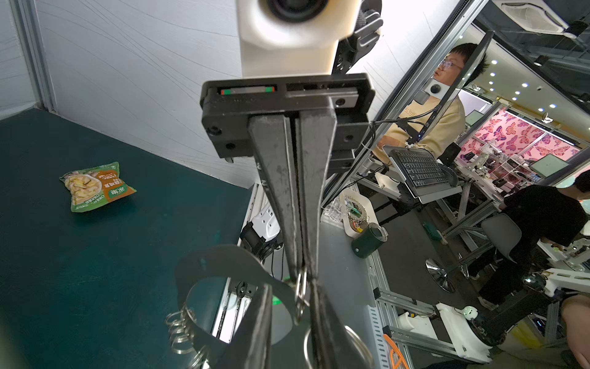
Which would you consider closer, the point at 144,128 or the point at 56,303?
the point at 56,303

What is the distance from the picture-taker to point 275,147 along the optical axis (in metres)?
0.108

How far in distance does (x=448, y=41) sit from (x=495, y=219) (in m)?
2.656

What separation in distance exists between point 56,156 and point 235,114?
770 millimetres

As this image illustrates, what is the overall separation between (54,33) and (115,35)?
6.98 inches

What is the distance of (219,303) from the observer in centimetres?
49.8

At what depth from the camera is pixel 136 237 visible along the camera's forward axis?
51.7cm

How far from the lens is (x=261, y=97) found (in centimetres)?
11.7

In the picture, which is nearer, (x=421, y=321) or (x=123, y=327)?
(x=123, y=327)

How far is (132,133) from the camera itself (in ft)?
2.442

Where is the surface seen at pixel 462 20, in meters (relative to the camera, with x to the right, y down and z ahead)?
(0.414, -0.355, 0.498)

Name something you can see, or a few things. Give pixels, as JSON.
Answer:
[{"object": "key ring", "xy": [223, 262]}]

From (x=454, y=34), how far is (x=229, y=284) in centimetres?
82.2

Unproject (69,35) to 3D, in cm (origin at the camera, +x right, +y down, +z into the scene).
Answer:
(-63.4, -38.0, 58.7)

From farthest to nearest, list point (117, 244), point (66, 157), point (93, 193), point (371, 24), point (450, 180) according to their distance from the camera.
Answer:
point (450, 180) > point (66, 157) > point (93, 193) > point (117, 244) > point (371, 24)

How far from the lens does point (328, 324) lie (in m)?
0.069

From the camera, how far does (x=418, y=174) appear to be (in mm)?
634

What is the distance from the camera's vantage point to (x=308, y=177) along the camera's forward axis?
4.15 inches
